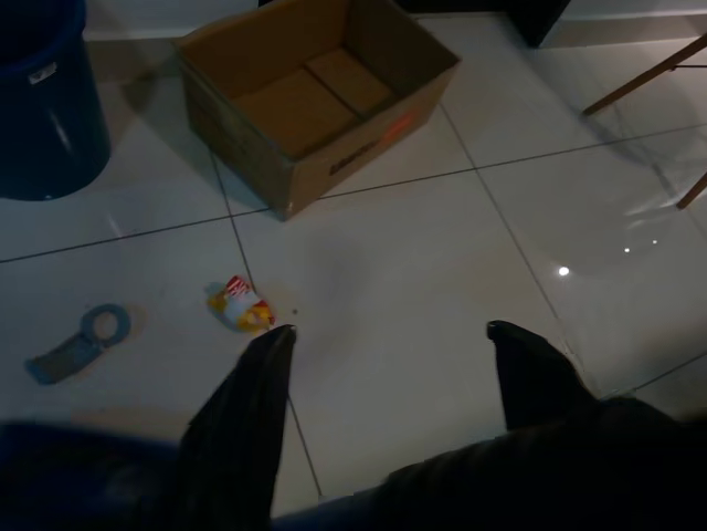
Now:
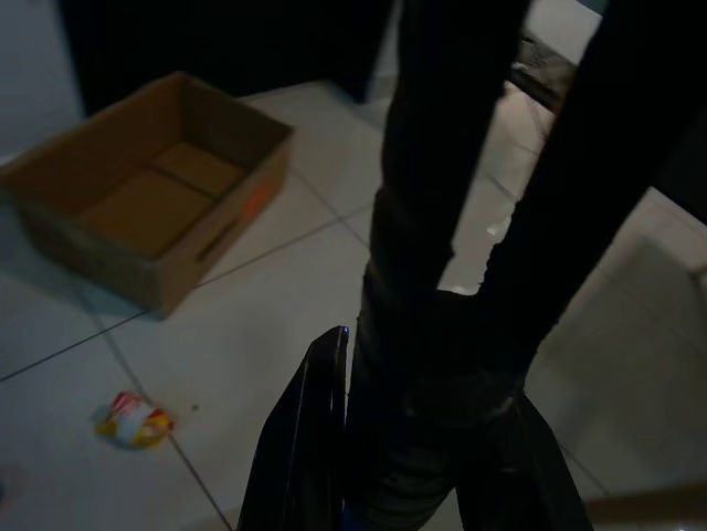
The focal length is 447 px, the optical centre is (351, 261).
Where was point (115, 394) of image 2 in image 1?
[230, 276]
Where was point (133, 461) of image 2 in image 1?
[232, 339]
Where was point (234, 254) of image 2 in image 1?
[363, 176]
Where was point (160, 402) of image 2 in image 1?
[266, 296]
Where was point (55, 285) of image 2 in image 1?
[199, 162]
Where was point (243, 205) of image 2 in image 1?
[387, 128]
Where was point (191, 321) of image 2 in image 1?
[309, 229]
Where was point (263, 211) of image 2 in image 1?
[401, 140]
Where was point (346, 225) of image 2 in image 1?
[479, 175]
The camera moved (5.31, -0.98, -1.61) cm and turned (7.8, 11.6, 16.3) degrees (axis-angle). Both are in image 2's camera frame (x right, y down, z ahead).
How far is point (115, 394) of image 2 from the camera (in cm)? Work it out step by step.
Match in image 1: (230, 276)
Lens distortion: small
With the camera's turn undone = (230, 276) rotated by (-7.8, -11.6, -16.3) degrees = (143, 391)
Shift in x = 143 − 115 = 28 px
Pixels from centre = 143 − 351 = -208 px
Depth = (focal length × move right − pixels from centre × move ahead) / shift = (447 × 5.31 − (-208) × (-1.61)) / 28 = (2373.57 − 334.88) / 28 = 2038.69 / 28 = 72.8 cm
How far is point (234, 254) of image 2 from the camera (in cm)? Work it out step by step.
Match in image 1: (363, 176)
Lens distortion: small
With the camera's turn undone = (363, 176) rotated by (-7.8, -11.6, -16.3) degrees = (257, 249)
Shift in x = 257 − 234 = 23 px
Pixels from centre = 257 − 351 = -94 px
Depth = (focal length × move right − pixels from centre × move ahead) / shift = (447 × 5.31 − (-94) × (-1.61)) / 23 = (2373.57 − 151.34) / 23 = 2222.23 / 23 = 96.6 cm
